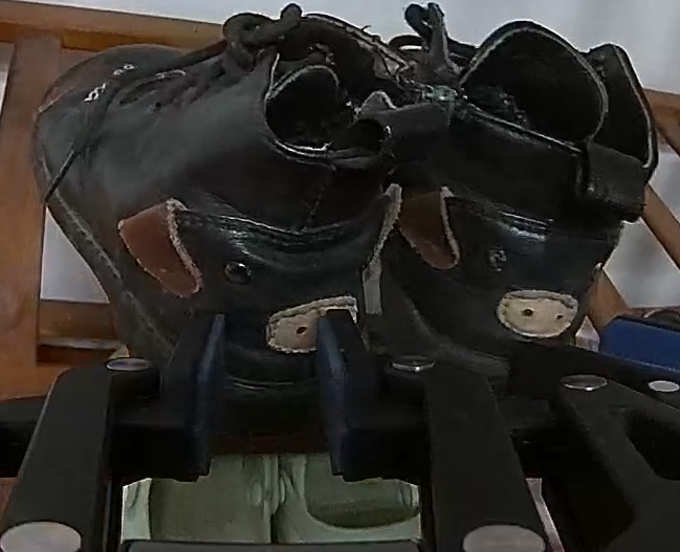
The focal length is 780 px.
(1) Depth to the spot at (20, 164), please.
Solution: 25.3 centimetres
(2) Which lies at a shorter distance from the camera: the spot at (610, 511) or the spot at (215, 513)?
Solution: The spot at (610, 511)
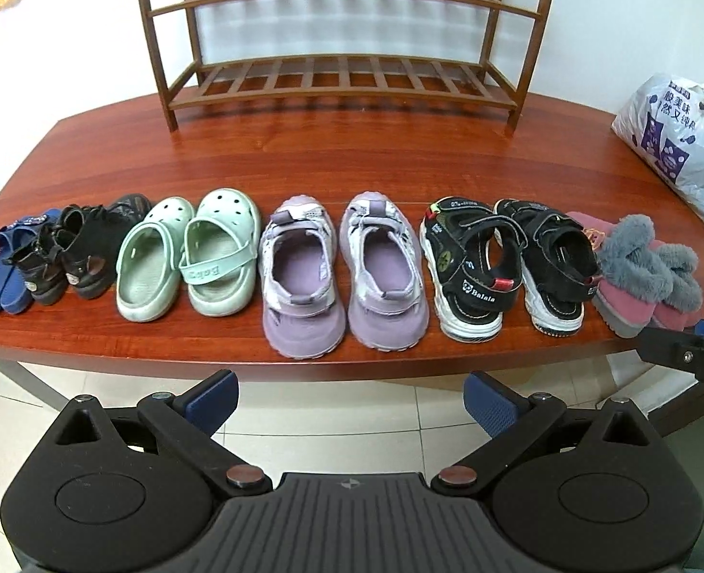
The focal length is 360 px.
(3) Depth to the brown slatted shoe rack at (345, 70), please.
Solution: 64.1 centimetres
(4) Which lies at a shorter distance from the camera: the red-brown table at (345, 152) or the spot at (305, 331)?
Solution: The spot at (305, 331)
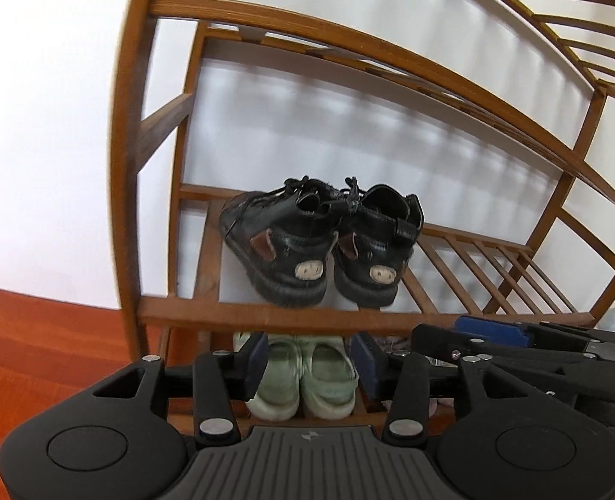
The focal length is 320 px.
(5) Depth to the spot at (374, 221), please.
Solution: 24.9 centimetres
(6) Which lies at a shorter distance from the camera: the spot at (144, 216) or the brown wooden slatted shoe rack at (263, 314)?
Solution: The brown wooden slatted shoe rack at (263, 314)
